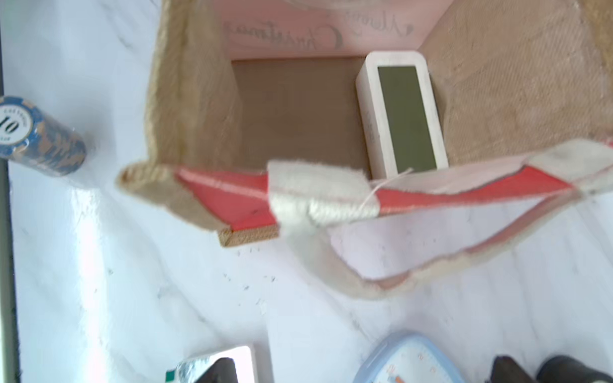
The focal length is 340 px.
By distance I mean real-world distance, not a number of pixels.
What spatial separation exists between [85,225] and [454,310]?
1.179 feet

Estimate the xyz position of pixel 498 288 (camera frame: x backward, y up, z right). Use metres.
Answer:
(-0.360, -0.105, 0.222)

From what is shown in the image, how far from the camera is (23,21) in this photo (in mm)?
349

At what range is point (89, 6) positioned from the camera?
36.0cm

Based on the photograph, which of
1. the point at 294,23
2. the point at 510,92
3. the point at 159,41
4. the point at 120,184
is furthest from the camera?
the point at 294,23

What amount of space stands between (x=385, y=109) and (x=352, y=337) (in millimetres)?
216

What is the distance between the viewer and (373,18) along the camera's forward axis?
1.020 feet

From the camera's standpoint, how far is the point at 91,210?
12.85 inches

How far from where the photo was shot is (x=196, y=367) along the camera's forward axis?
300 mm

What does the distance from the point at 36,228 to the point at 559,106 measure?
0.41 m

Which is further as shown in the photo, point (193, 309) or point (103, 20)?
point (103, 20)

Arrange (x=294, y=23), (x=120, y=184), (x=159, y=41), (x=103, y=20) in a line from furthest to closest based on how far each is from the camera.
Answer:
(x=103, y=20) > (x=294, y=23) > (x=159, y=41) > (x=120, y=184)

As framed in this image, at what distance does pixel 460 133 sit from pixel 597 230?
0.27 meters

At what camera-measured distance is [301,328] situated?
0.33 m

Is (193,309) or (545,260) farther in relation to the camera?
(545,260)

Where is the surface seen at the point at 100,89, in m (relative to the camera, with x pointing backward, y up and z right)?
(-0.347, 0.088, -0.184)

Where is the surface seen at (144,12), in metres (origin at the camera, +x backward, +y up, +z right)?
(-0.365, 0.166, -0.155)

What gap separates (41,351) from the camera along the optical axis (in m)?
0.30

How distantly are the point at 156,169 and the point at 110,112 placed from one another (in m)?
0.29

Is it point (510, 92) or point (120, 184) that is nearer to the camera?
point (120, 184)

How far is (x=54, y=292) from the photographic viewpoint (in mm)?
312

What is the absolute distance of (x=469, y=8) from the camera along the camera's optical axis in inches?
10.74

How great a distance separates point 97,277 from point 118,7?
0.24 metres
